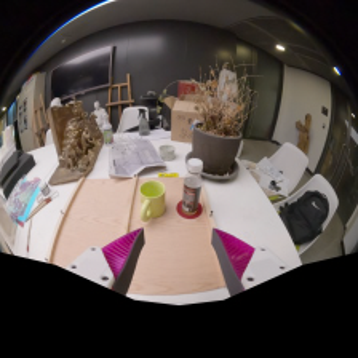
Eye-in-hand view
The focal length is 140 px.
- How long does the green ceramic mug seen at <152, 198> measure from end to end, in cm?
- 11.8 centimeters
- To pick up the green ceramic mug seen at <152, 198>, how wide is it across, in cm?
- 6.6 centimeters
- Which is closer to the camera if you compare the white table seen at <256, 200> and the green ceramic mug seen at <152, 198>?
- the green ceramic mug
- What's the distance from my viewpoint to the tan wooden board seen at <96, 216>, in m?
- 0.412 meters
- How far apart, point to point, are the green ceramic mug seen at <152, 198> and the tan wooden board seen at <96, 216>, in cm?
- 23.0 centimeters
